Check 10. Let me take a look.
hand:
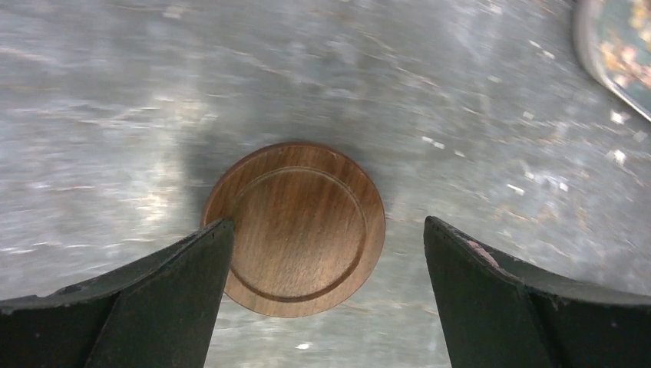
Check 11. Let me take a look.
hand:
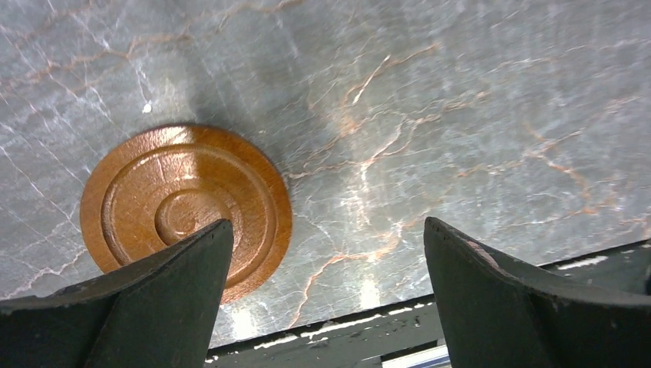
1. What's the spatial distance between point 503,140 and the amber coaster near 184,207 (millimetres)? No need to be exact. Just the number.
203
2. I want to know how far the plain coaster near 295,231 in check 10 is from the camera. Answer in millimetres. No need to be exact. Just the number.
152
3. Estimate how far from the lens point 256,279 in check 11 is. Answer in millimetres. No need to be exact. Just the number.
199
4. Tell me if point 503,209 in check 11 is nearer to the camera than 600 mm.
Yes
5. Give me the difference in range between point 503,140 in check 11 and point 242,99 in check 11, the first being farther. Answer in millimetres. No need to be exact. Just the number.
42
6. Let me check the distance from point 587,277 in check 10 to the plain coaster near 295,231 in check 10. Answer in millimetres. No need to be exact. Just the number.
203
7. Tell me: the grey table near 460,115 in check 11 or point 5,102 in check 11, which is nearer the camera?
point 5,102 in check 11
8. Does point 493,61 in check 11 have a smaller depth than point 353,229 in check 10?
No
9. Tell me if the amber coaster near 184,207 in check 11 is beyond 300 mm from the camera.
No
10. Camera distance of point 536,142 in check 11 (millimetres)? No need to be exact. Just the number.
224
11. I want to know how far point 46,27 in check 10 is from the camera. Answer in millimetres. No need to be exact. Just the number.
127
